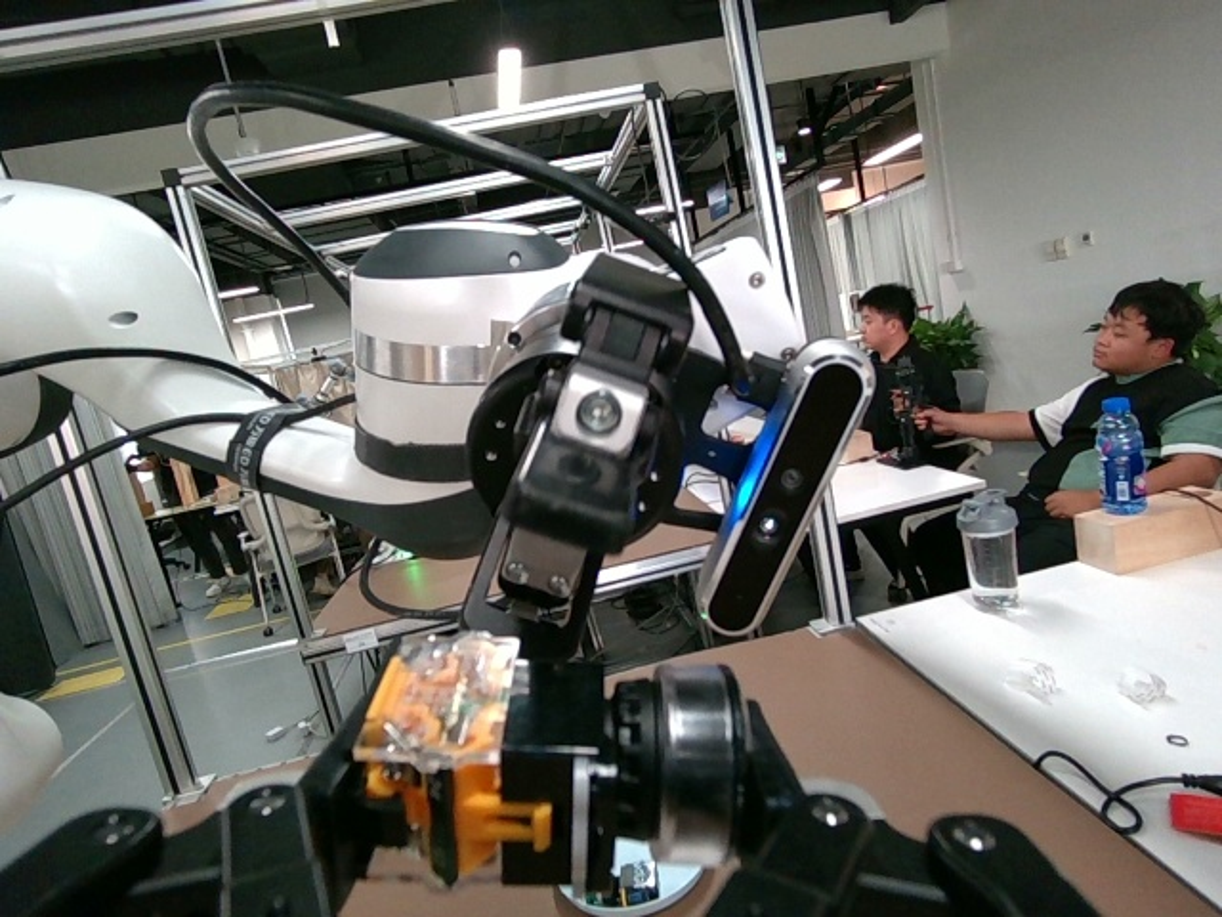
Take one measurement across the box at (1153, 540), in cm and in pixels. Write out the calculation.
Physical size ≈ 9.9 cm
Endpoints: (1146, 511), (1159, 562)
Size in the image = √((1159 − 1146)² + (562 − 511)²) = 53 px
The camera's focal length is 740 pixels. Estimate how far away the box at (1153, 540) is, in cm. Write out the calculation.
Depth = focal length × physical size ÷ size in the image = 740 × 9.9 ÷ 53 = 138.2 cm
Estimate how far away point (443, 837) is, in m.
0.12
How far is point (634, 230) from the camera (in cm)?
21.5
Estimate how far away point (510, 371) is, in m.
0.23
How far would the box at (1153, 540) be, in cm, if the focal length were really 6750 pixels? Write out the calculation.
Depth = focal length × physical size ÷ size in the image = 6750 × 9.9 ÷ 53 = 1260.8 cm
